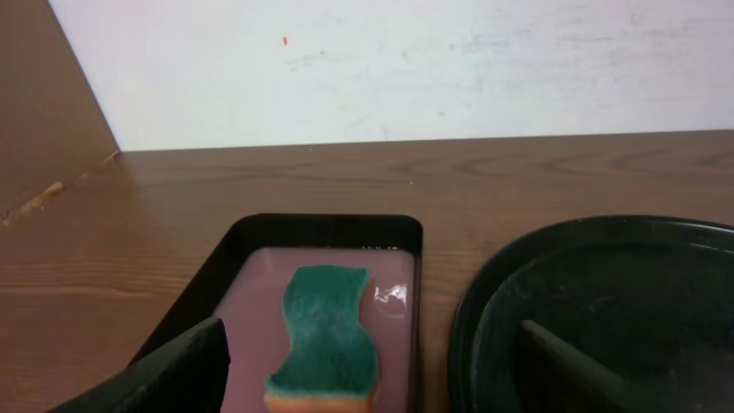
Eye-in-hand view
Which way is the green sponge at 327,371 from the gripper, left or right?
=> For alignment with the green sponge at 327,371, the direction of travel is left.
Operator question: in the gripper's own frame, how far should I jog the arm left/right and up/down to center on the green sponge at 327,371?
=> To line the gripper up with the green sponge at 327,371 in its own frame, it should move 2.6 centimeters left and 12.7 centimeters down.
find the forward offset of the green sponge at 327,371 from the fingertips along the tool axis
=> Ignoring sideways offset, the green sponge at 327,371 is ahead of the fingertips along the gripper's axis by 9.7 centimeters.
